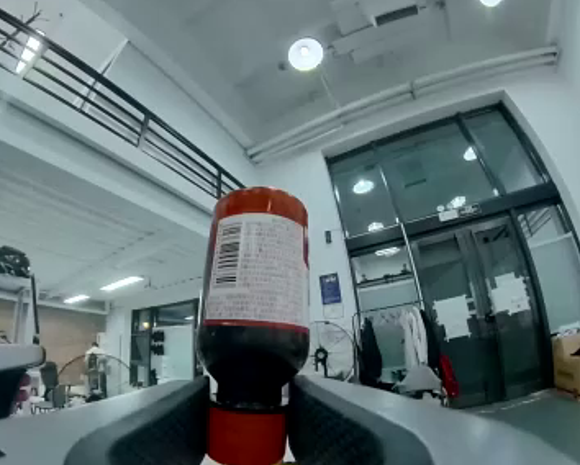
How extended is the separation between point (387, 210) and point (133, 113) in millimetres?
4125

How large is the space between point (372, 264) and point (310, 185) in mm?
1844

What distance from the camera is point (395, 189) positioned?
441.0 centimetres

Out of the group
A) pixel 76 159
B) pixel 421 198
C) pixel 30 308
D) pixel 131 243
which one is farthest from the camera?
pixel 421 198

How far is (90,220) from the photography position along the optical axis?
2384 millimetres

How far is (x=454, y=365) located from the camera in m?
3.044

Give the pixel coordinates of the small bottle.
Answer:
(253,306)

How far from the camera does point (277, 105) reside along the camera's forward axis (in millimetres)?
5298

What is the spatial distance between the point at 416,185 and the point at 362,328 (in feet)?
8.701

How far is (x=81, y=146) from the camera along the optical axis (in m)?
1.516

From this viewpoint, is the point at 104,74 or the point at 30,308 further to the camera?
the point at 104,74

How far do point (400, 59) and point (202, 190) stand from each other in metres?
4.802

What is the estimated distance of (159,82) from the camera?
10.331ft

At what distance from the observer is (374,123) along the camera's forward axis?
4552 mm

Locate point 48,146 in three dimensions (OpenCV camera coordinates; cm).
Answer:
(-173.6, -69.4, 127.0)

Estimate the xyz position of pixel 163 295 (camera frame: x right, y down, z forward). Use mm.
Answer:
(-3125, 1553, 5464)

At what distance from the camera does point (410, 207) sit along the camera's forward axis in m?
4.190

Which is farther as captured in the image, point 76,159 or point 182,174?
point 182,174
